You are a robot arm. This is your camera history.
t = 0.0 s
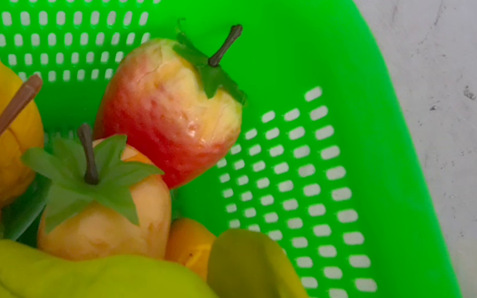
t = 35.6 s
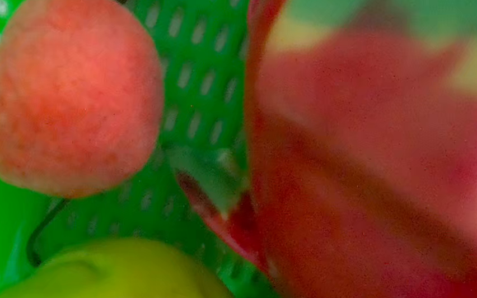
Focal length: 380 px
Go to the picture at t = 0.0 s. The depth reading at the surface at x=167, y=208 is 14 centimeters.
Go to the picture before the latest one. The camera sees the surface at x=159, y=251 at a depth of 14 centimeters.
